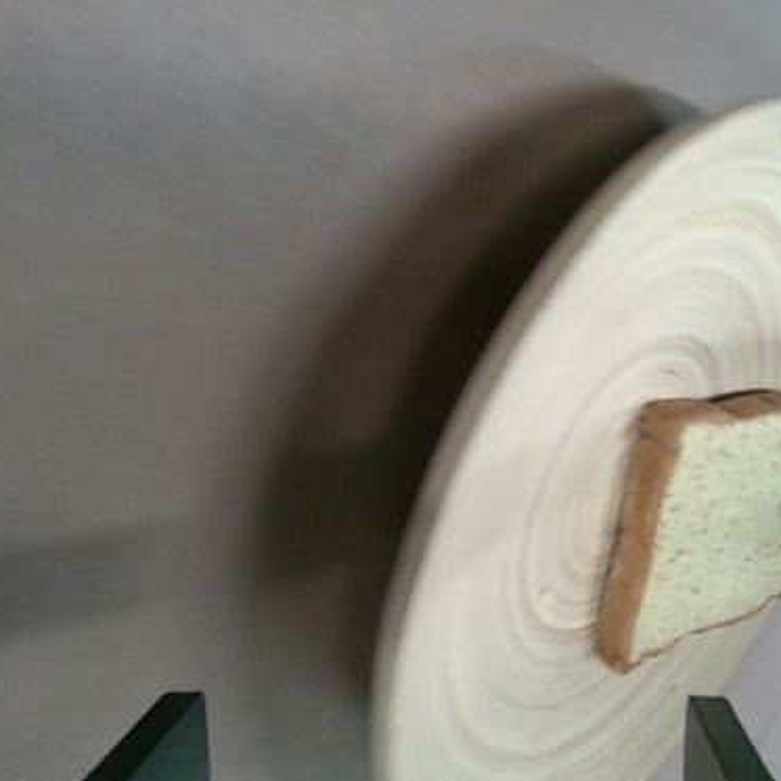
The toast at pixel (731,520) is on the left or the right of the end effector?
Right
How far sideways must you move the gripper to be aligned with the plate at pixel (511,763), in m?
0.016m to the right
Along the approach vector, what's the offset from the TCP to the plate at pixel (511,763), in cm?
12.5cm
